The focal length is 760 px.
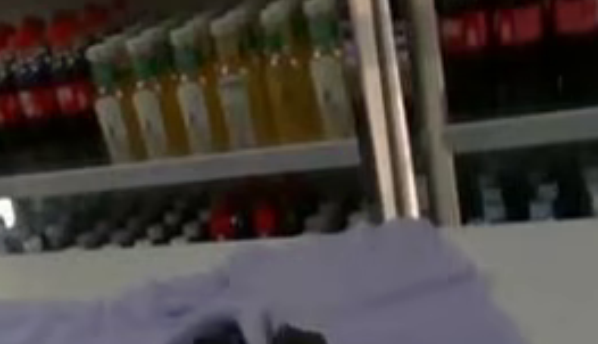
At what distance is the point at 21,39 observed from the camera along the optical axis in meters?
1.277

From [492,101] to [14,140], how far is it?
77.5 cm

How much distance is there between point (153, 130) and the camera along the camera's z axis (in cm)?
116.4

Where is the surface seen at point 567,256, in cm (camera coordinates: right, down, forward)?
(15.7, 5.0, 45.7)

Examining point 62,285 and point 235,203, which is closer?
point 62,285

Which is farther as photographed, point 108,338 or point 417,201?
point 417,201

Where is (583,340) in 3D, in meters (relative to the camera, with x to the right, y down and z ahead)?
(0.135, 0.081, 0.371)

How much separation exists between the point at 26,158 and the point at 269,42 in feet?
1.597

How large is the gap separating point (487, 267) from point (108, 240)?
1.009 m

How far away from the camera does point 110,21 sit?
1.336 metres

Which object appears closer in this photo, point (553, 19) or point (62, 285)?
point (62, 285)

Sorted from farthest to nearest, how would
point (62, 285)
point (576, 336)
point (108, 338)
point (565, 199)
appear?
point (565, 199) → point (62, 285) → point (108, 338) → point (576, 336)

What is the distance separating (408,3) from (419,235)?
53.9cm

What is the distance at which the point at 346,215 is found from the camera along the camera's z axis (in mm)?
1227

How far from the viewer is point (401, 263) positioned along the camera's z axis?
0.483 meters

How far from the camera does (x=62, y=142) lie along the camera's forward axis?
1236 millimetres

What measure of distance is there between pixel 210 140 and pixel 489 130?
1.335ft

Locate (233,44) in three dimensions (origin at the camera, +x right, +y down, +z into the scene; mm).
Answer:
(-99, -186, 1107)

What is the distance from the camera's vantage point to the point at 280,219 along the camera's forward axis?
1167 mm

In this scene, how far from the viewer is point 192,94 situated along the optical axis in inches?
44.47

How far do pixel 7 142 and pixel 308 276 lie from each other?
3.047 feet

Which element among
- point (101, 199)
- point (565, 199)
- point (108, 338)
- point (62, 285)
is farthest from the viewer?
point (101, 199)

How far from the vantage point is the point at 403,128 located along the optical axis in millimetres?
953
